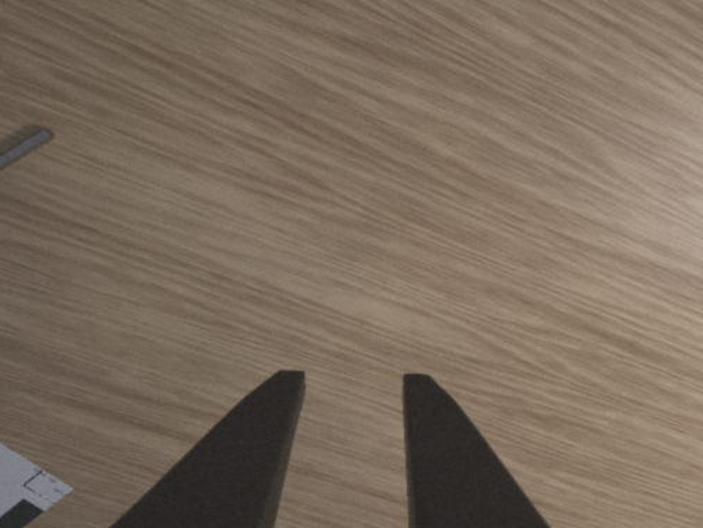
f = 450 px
the spot at pixel x=646, y=284 distance to camera (millimeters): 229
nearer of the spot at pixel x=493, y=122 and the spot at pixel x=6, y=235: spot at pixel x=493, y=122
the spot at pixel x=303, y=520 z-depth (millimeters): 319
depth to the spot at pixel x=80, y=54 (millimeters): 205
point-to-point distance the spot at pixel x=80, y=54–the spot at pixel x=47, y=427 (millimeters): 224
